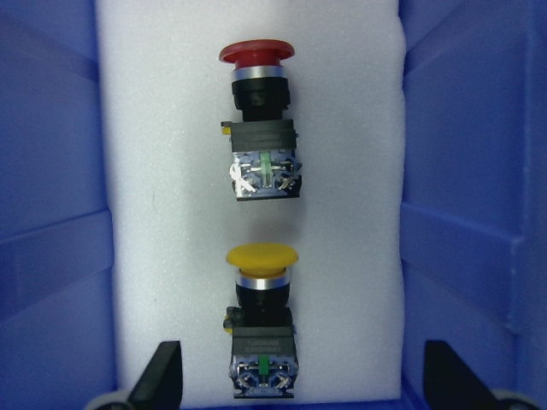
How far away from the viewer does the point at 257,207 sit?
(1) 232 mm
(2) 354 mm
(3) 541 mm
1
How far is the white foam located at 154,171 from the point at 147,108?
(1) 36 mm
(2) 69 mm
1
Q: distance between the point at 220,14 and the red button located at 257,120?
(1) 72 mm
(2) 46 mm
1
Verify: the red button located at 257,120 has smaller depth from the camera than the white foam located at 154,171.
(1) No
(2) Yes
2
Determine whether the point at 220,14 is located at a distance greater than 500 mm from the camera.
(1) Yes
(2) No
2
